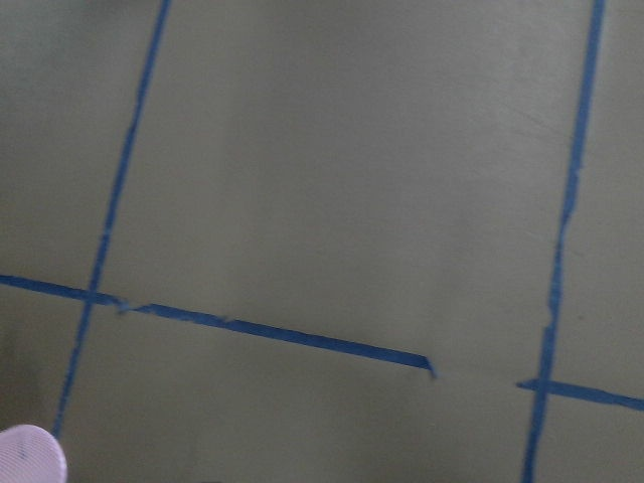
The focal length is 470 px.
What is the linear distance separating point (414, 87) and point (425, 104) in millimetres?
19

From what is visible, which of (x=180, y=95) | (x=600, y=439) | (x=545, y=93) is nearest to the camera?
(x=600, y=439)

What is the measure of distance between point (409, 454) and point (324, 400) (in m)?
0.078

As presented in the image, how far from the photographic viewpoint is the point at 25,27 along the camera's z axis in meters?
0.483

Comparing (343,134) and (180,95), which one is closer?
(343,134)

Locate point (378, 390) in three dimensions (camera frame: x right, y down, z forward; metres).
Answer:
(0.045, 0.123, 0.379)

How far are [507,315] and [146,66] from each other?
1.322ft

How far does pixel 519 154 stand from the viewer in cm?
39.1

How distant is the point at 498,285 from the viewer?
0.378m

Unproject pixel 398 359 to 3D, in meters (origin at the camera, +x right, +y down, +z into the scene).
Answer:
(0.062, 0.098, 0.380)

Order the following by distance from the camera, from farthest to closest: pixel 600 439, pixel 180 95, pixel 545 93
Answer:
pixel 180 95, pixel 545 93, pixel 600 439

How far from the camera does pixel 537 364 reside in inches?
14.35

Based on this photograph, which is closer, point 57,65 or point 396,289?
point 396,289

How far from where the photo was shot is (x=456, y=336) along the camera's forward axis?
0.376m

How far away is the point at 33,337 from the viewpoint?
16.88 inches

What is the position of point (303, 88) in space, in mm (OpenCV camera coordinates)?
(-18, -140, 428)

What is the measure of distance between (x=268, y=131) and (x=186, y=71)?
104 millimetres

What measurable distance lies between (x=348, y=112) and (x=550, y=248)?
206mm

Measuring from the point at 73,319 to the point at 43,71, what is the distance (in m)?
0.254

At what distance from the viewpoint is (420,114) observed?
0.408 metres

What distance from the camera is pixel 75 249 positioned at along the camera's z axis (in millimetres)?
436

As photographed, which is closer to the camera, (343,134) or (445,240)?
(445,240)

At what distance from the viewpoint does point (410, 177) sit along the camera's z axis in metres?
0.401
